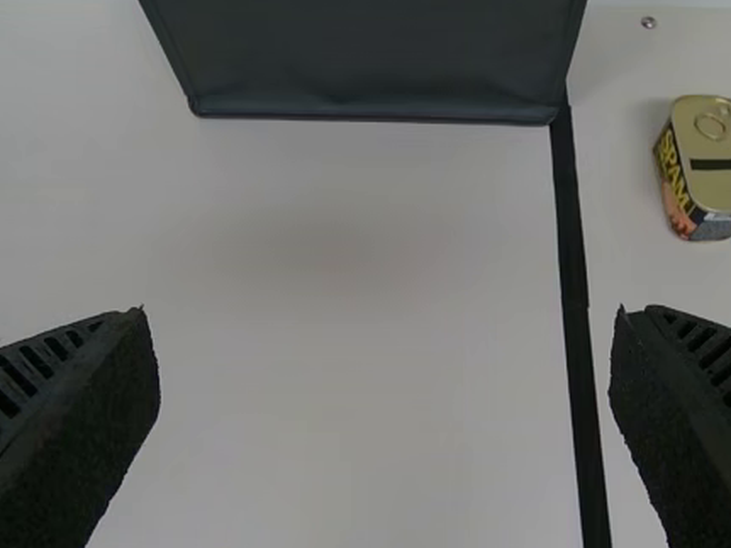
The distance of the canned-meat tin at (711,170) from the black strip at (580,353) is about 16 cm.
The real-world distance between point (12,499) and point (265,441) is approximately 36 cm.
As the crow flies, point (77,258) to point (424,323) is 25 cm.
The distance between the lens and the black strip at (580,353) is 44 cm.
